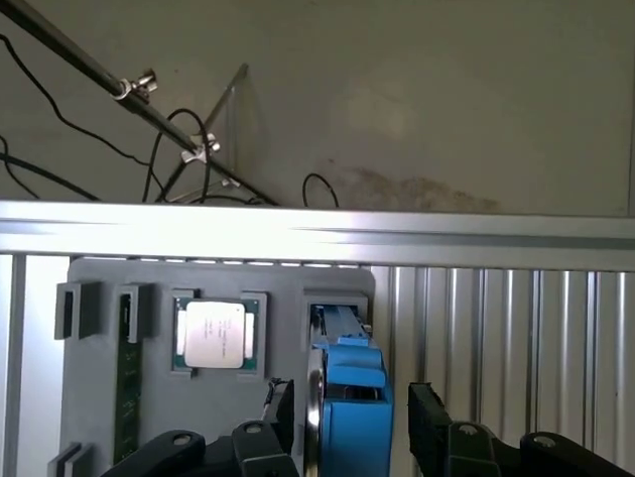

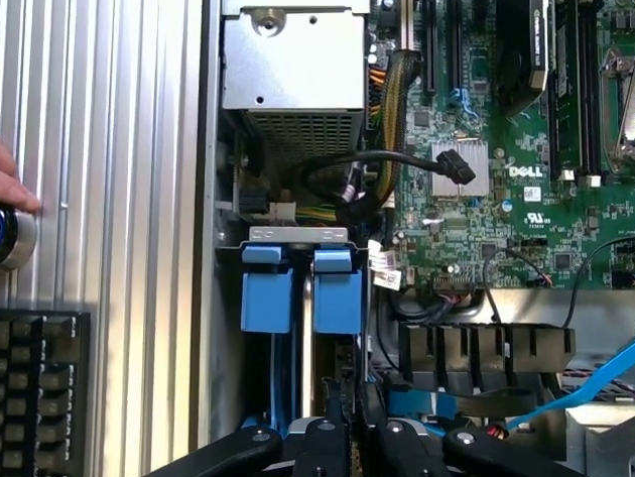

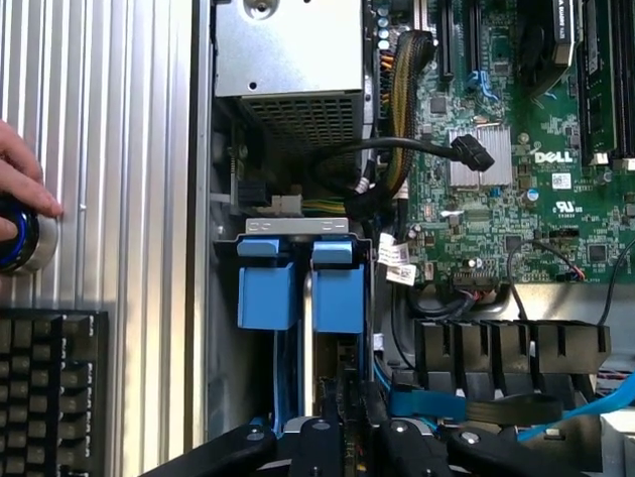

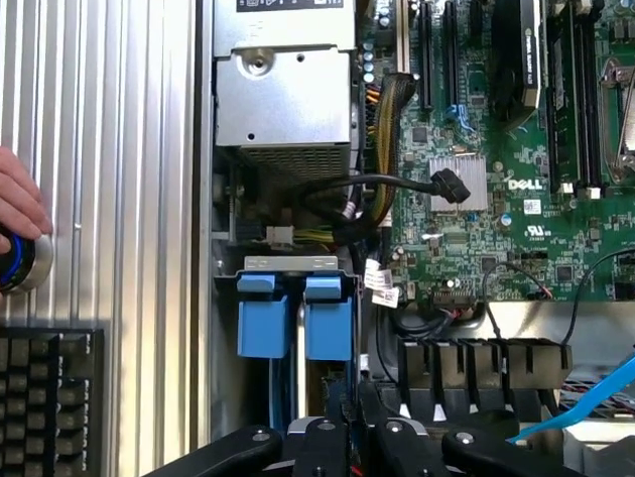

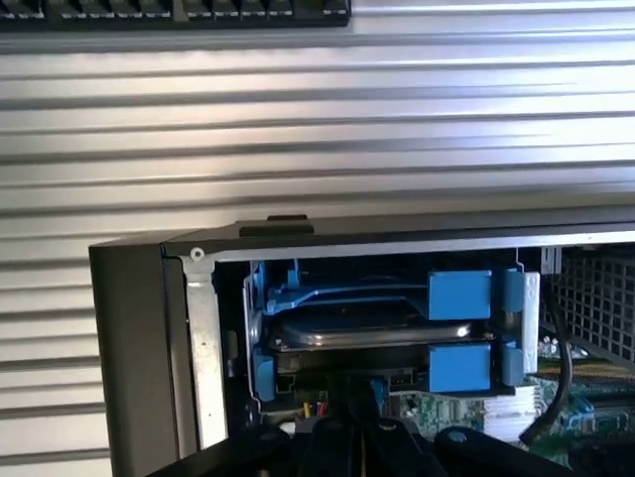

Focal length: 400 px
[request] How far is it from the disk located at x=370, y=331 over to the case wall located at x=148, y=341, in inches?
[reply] 3.5 inches
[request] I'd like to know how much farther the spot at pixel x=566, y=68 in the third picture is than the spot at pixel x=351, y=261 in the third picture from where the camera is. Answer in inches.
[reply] 2.8 inches
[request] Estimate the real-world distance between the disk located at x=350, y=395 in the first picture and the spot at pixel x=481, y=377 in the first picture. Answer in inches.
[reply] 7.7 inches
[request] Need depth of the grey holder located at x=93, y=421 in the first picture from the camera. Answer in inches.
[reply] 10.2 inches
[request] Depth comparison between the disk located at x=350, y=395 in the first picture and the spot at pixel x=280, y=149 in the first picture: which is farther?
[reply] The spot at pixel x=280, y=149 in the first picture
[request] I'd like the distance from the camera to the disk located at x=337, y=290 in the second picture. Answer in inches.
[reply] 7.0 inches
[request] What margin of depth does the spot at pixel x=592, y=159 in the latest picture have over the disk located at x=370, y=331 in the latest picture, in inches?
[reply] 6.1 inches
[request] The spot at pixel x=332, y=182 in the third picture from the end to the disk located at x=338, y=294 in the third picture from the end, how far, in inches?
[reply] 5.5 inches
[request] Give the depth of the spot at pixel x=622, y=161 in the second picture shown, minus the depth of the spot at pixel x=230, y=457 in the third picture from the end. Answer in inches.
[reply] 8.8 inches
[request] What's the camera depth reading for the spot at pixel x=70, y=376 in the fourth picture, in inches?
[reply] 12.9 inches
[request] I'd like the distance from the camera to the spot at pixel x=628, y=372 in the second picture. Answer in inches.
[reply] 10.5 inches
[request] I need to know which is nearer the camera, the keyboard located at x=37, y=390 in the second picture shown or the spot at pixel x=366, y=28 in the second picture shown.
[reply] The spot at pixel x=366, y=28 in the second picture shown
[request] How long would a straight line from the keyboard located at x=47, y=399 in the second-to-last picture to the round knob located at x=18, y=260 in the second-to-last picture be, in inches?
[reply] 4.6 inches
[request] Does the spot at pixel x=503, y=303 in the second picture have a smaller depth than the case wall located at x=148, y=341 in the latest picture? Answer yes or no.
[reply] No
